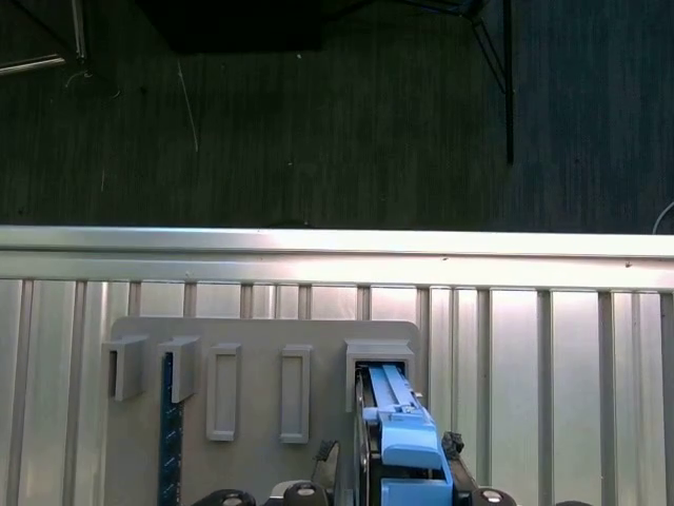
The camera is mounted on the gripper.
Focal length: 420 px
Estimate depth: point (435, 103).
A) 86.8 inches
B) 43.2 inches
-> B) 43.2 inches
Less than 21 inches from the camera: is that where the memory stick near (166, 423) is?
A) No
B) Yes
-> B) Yes
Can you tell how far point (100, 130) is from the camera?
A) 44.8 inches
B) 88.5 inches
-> A) 44.8 inches
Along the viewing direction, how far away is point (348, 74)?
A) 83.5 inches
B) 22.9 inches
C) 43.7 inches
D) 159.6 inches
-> C) 43.7 inches
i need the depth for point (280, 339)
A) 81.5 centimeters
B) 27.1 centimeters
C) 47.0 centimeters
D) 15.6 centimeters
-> B) 27.1 centimeters
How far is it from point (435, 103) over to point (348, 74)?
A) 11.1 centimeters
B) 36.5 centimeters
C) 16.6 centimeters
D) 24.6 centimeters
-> D) 24.6 centimeters
